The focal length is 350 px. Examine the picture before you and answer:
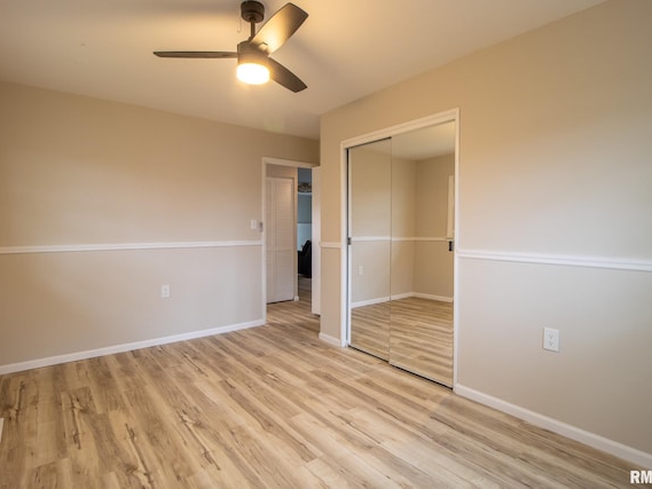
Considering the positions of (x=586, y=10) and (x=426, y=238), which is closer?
(x=586, y=10)

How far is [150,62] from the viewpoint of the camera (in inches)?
95.2

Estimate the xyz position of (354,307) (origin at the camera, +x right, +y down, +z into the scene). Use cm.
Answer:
(29, 64, 352)

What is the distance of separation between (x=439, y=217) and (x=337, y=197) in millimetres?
1006

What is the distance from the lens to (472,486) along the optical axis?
1.56 meters

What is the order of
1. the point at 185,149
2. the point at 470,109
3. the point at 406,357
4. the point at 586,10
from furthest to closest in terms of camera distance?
the point at 185,149 > the point at 406,357 > the point at 470,109 > the point at 586,10

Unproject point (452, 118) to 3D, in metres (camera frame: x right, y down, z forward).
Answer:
(0.88, -0.88, 2.44)

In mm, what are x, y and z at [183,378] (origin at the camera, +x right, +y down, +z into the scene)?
(-1111, 1045, 2671)

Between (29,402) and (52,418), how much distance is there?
37 cm

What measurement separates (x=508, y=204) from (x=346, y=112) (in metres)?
1.77

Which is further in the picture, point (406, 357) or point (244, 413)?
point (406, 357)

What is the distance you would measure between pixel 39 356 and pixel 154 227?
143cm

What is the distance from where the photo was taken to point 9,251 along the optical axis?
273cm

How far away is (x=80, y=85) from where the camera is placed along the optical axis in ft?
9.15

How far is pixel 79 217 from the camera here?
3015mm

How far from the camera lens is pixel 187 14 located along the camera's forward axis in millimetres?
1884

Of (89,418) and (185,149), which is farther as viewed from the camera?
(185,149)

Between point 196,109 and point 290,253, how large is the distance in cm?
271

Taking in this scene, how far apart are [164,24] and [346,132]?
5.74 ft

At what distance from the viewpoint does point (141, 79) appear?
2.69 m

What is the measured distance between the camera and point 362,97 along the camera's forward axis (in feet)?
10.2

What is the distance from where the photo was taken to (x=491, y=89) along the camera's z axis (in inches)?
87.5

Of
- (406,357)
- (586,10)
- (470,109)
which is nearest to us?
(586,10)
